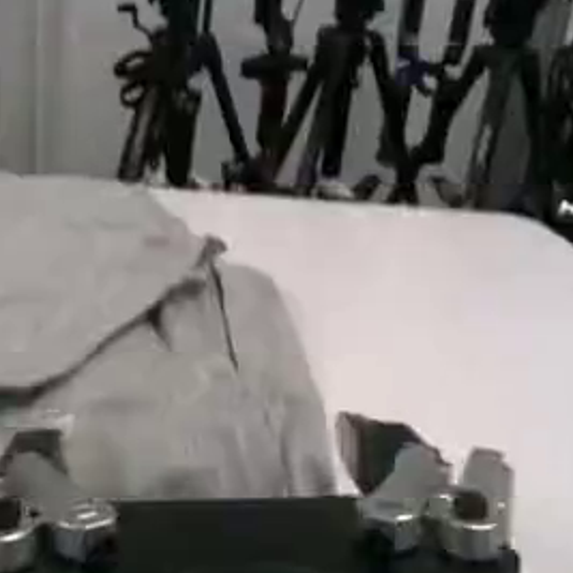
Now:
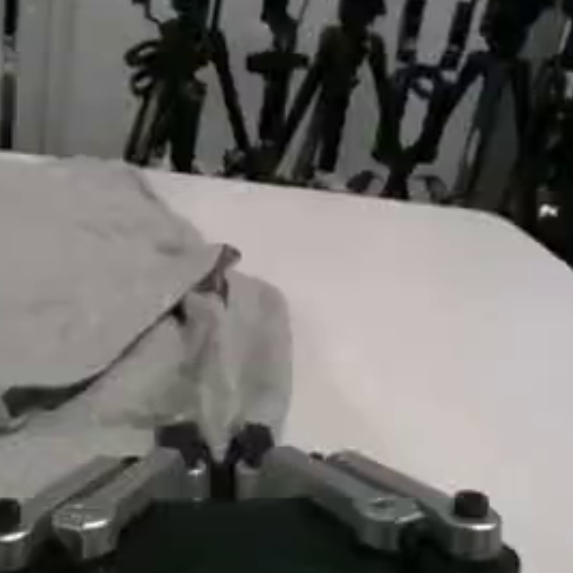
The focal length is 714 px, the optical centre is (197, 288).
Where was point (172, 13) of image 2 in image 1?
[161, 21]
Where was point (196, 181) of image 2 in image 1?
[191, 194]
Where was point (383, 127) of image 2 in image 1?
[387, 129]
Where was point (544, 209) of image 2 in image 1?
[562, 205]
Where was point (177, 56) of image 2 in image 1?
[167, 65]
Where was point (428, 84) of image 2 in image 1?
[431, 81]
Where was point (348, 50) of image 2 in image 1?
[347, 50]
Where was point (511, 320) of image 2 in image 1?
[565, 341]
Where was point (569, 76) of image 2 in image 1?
out of view
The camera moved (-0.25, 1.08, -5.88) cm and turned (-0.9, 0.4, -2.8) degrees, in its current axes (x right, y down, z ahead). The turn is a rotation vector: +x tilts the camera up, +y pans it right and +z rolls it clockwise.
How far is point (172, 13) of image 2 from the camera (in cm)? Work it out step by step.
Match in image 1: (161, 21)
Lens distortion: small
Without the rotation = (161, 21) rotated by (0.9, -0.4, 2.8) degrees = (169, 6)
Disparity in y = 6 - 13 = -7 px, too small to triangulate
Estimated depth ≈ 111.2 cm
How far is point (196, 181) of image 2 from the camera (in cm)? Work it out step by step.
Match in image 1: (191, 194)
Lens distortion: small
Without the rotation = (191, 194) rotated by (0.9, -0.4, 2.8) degrees = (191, 182)
Disparity in x = 191 - 196 = -5 px, too small to triangulate
Estimated depth ≈ 61.6 cm
